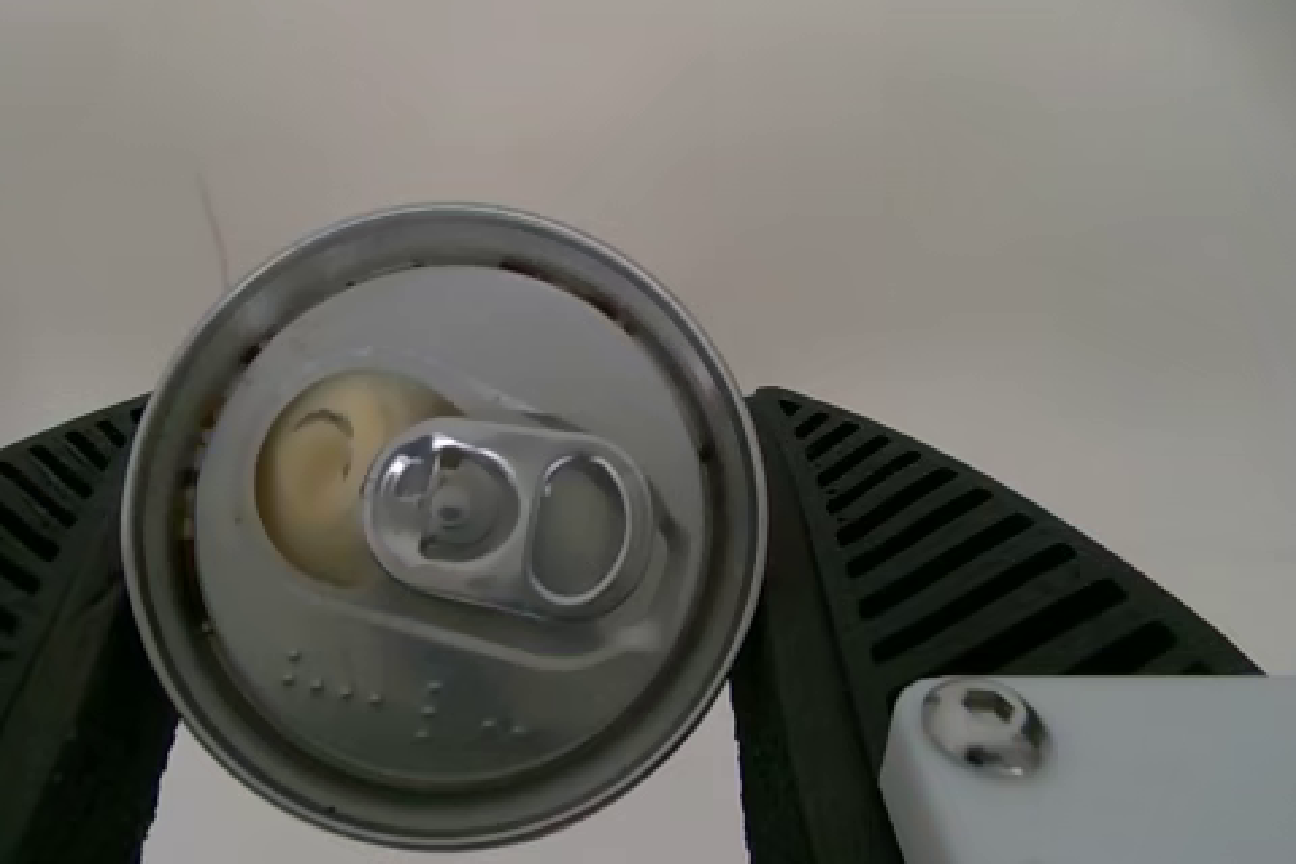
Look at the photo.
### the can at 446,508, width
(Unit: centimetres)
5.9 cm.

